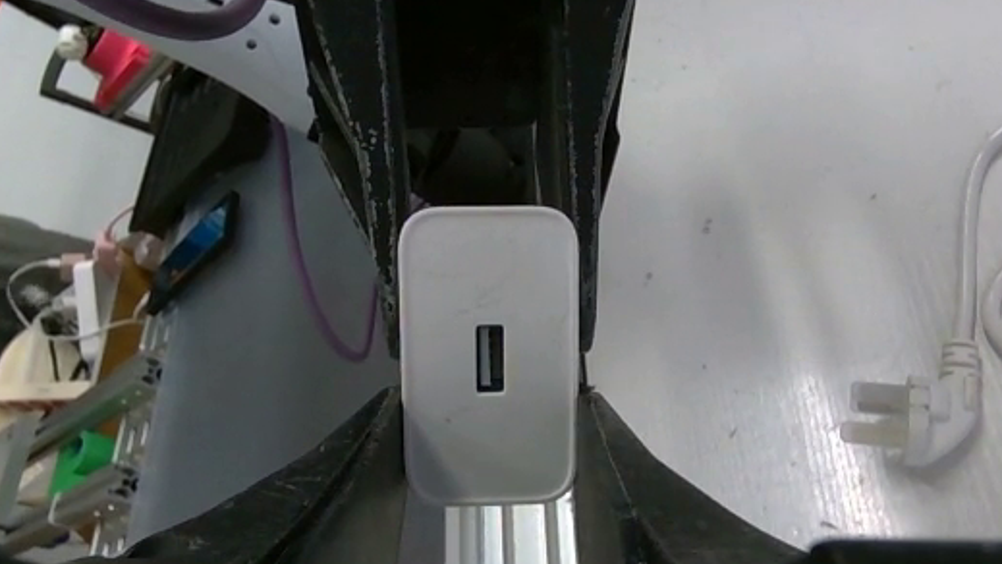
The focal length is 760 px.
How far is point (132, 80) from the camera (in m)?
1.307
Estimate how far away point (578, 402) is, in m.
0.135
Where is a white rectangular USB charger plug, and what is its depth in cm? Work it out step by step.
Position in the image: (489, 275)
Edges: (487, 207), (494, 502)
Apparent size = √((494 − 487)² + (502 − 207)²) = 295 px
True size ≈ 5.3 cm
Distance = focal length × true size ÷ apparent size = 760 × 5.3 ÷ 295 = 13.7 cm
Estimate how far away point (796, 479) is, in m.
0.318
